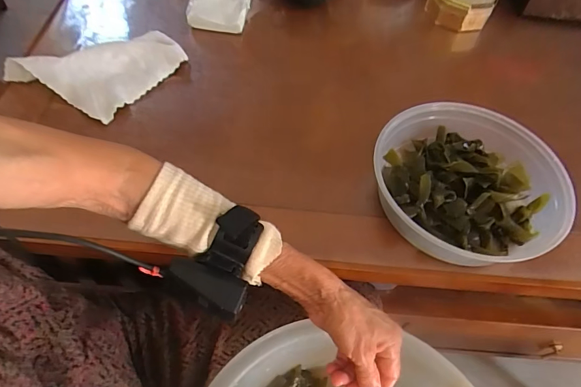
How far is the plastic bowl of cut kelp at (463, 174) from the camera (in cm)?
50.8
